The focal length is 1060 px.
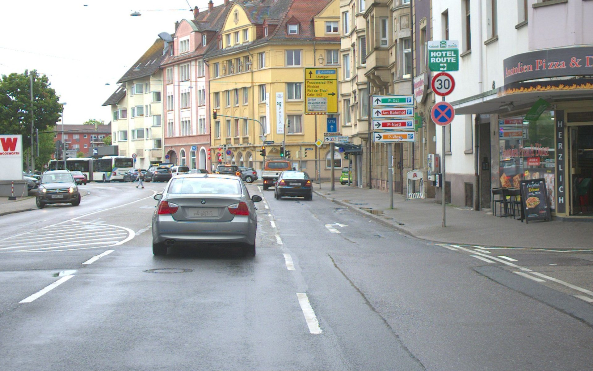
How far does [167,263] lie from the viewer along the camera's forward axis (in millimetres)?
16266

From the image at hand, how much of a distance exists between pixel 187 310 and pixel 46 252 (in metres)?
8.36

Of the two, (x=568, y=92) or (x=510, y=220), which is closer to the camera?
(x=568, y=92)

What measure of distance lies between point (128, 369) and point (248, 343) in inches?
60.4

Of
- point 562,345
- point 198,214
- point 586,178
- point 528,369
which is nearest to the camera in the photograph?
point 528,369

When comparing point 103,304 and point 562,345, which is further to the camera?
point 103,304

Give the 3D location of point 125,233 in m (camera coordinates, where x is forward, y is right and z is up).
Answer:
(23.46, -3.74, -1.15)

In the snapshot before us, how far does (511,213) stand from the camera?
93.5ft

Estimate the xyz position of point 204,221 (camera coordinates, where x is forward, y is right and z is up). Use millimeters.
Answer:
(16736, -1422, -622)

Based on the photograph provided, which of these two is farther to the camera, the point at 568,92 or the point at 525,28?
the point at 525,28

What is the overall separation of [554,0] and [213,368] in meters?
18.4

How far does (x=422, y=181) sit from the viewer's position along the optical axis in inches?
1843

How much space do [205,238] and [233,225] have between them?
0.48 metres

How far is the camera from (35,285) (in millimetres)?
13644

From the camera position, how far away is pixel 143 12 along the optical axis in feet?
150

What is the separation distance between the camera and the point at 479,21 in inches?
1411

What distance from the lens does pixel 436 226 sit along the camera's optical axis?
26.3 metres

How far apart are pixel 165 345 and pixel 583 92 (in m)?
16.1

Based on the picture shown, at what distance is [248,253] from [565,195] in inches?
407

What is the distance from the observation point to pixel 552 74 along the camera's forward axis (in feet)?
75.6

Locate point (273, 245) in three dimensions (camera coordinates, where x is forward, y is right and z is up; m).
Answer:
(20.44, -0.40, -1.22)

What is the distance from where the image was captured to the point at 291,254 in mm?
18110

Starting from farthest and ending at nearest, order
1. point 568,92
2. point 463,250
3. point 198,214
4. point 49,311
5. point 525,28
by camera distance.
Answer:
point 525,28, point 568,92, point 463,250, point 198,214, point 49,311
